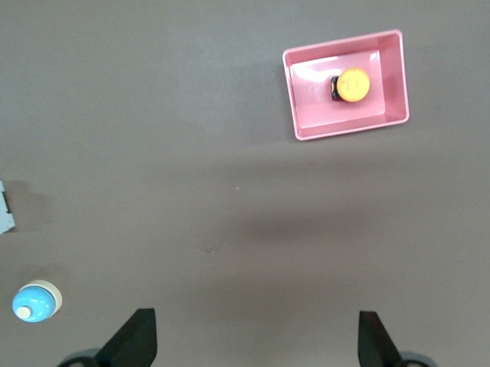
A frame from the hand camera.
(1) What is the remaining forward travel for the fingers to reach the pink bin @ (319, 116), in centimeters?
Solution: Looks like 34.8 cm.
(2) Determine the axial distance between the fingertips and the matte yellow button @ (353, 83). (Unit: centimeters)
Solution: Approximately 26.3 cm.
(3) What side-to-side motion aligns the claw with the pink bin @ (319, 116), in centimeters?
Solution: 6.6 cm to the right, roughly.
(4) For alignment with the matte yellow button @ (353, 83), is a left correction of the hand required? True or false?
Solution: false
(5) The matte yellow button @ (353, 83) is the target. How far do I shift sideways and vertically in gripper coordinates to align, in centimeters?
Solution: You'd move 9.7 cm to the right and 16.1 cm up.
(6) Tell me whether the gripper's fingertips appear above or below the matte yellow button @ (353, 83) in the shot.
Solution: In the shot, the gripper's fingertips are below the matte yellow button @ (353, 83).
